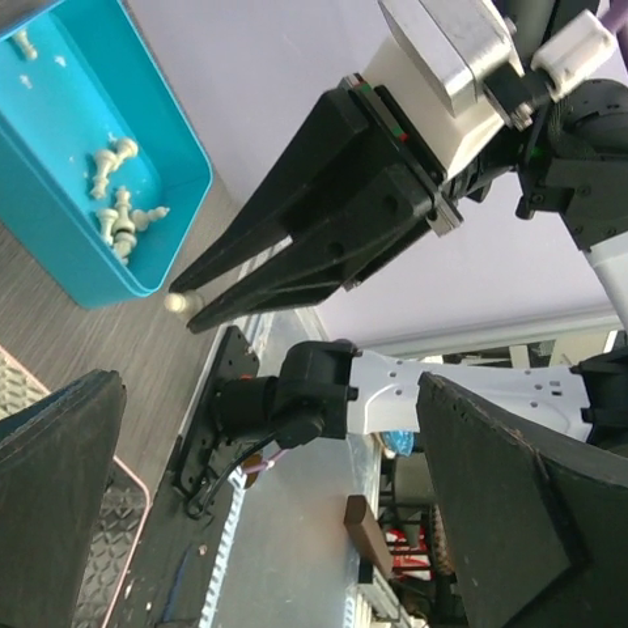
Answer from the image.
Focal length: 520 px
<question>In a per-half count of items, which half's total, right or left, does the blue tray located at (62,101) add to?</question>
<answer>left</answer>
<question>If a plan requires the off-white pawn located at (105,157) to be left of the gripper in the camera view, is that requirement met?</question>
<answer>yes</answer>
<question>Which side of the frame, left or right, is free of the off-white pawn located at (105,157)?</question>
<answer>right</answer>
